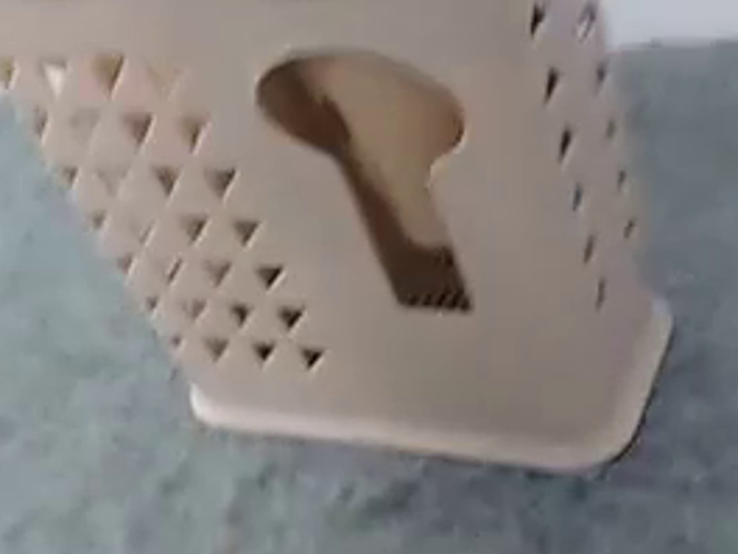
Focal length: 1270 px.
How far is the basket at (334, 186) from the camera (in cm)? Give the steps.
True size: about 14.0 cm
Opposite edges: (71, 196), (617, 93)
Size in pixels = sqrt((617 - 71)^2 + (196 - 93)^2) = 556 px
Distance from the camera = focal length * true size / size in pixels = 1270 * 14.0 / 556 = 32.0 cm
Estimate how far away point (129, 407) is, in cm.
37.1
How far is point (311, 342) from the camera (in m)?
0.337
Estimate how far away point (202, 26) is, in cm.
26.6
